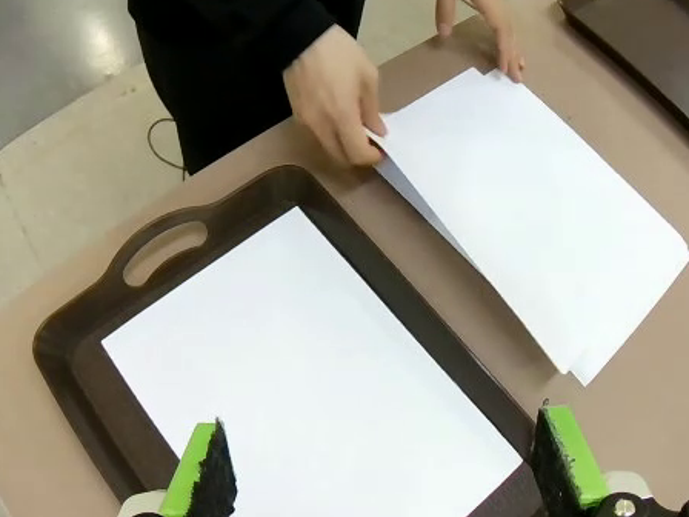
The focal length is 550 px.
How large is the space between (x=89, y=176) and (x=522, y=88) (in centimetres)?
134.1

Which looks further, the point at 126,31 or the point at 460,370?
the point at 126,31

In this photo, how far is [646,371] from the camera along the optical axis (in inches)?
18.39

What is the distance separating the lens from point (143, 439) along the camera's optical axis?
1.348 ft

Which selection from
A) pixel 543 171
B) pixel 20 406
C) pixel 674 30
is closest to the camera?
pixel 20 406

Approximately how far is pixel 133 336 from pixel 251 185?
167 mm

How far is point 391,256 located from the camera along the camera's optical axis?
19.47 inches

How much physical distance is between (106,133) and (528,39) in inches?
53.78

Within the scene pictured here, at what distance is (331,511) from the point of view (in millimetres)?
399

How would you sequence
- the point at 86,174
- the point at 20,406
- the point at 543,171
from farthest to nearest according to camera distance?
the point at 86,174, the point at 543,171, the point at 20,406

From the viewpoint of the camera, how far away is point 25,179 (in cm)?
151.4

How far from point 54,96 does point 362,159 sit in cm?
160.0

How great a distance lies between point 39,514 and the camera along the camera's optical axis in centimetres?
37.7

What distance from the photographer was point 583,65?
62.6 centimetres

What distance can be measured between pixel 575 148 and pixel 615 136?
2.57 inches

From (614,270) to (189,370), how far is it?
0.411m

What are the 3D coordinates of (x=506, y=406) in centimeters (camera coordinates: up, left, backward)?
(-12.4, -13.6, -43.8)

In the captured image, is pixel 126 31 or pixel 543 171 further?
pixel 126 31

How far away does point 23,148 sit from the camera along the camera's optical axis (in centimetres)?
155.7

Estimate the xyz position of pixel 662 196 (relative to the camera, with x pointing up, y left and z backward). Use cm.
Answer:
(7.3, -35.8, -55.4)

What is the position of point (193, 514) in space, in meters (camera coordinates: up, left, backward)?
(-0.053, 0.032, -0.105)

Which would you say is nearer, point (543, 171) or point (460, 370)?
point (460, 370)

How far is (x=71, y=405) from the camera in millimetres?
410
